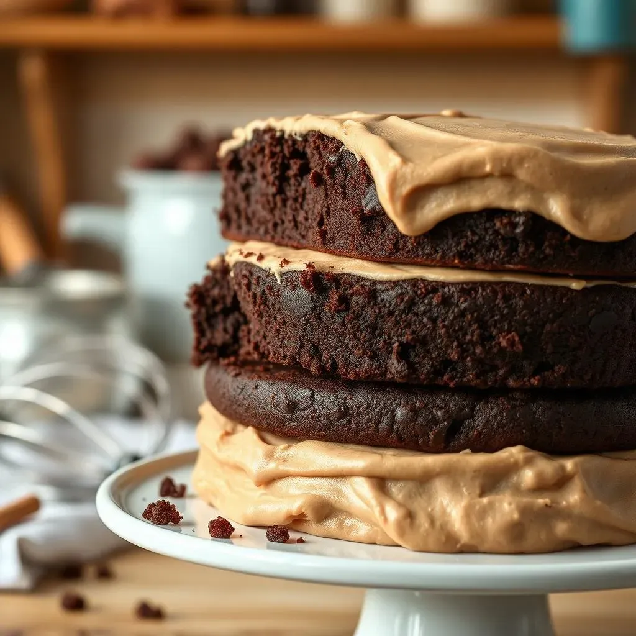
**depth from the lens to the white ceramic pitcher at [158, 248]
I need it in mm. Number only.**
1016

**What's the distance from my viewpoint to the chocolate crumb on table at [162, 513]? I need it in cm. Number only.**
63.2

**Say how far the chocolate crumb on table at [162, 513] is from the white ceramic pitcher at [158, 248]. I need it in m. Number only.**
0.405

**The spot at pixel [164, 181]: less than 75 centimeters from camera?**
no

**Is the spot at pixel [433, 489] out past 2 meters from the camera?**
no

